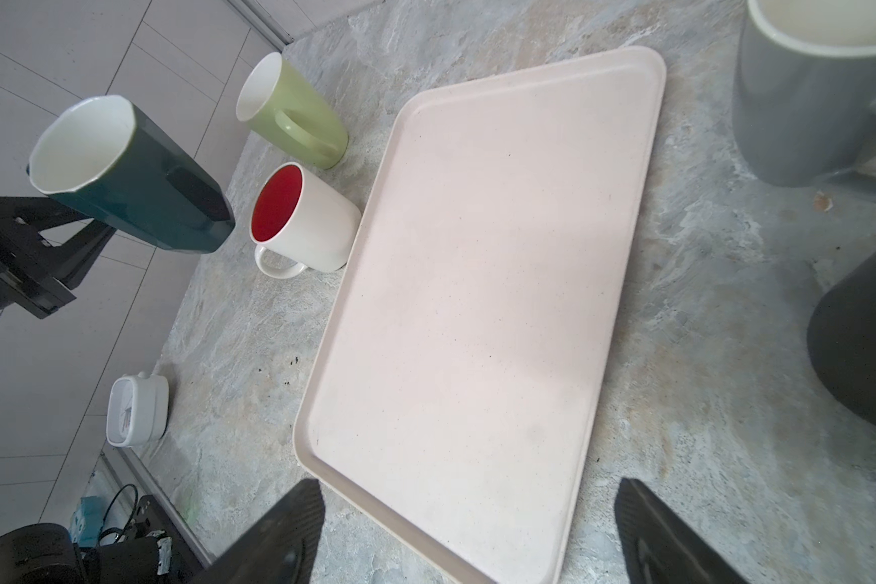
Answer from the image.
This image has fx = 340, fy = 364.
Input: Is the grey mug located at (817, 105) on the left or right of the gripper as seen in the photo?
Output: Right for the grey mug located at (817, 105).
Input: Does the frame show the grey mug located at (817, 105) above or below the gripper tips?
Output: In the frame, the grey mug located at (817, 105) is above the gripper tips.
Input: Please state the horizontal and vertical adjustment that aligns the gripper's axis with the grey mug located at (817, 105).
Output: It's 140 mm right and 92 mm up in the gripper's frame.
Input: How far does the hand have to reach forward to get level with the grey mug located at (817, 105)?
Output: Estimated 94 mm.
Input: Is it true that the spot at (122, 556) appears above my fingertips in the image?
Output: No.
